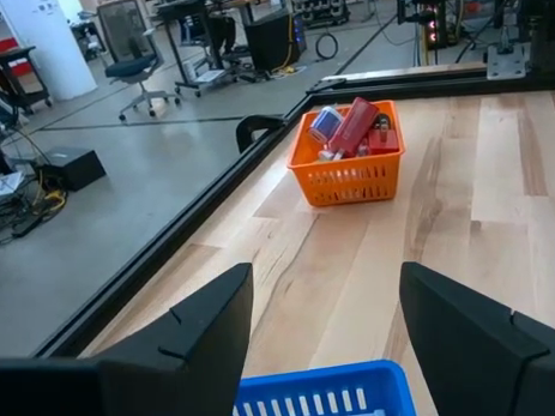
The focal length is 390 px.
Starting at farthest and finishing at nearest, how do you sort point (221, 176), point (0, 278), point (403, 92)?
point (0, 278)
point (403, 92)
point (221, 176)

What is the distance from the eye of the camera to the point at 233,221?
43.0 centimetres

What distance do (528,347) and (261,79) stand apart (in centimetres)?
442.2

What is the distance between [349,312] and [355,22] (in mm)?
5817

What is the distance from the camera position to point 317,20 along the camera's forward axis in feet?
16.967

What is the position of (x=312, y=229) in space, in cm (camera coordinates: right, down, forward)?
(3.5, 2.1, 38.2)

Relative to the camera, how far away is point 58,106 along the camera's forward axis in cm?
528.4

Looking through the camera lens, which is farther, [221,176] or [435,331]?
[221,176]

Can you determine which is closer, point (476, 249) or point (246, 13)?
point (476, 249)

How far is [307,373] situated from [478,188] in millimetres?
282

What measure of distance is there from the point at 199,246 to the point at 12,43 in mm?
6013

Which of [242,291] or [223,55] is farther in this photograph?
[223,55]

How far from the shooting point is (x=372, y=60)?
3.739m

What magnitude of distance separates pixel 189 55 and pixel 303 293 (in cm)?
498.8

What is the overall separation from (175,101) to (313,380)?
4533 millimetres

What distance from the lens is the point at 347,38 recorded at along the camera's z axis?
15.654 feet

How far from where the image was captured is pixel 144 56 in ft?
12.088

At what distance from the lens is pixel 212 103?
3968 mm

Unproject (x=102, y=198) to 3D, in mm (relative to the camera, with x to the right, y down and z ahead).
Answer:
(-1192, -65, 2696)

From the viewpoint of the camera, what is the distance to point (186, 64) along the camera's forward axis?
4668 mm

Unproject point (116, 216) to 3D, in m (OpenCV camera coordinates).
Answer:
(-0.979, 0.052, 2.411)

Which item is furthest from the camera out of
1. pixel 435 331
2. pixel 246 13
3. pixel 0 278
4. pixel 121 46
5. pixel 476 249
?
pixel 246 13

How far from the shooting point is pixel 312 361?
258 millimetres
